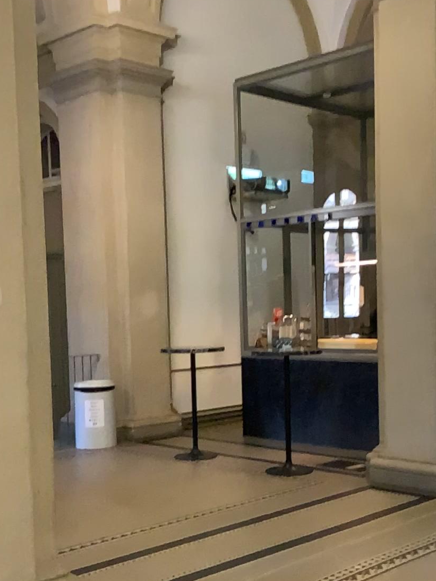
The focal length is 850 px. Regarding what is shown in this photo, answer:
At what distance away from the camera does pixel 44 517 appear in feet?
12.9

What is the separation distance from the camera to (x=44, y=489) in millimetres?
3900

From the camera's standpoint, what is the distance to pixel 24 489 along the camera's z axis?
3791mm

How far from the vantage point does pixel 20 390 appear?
377cm
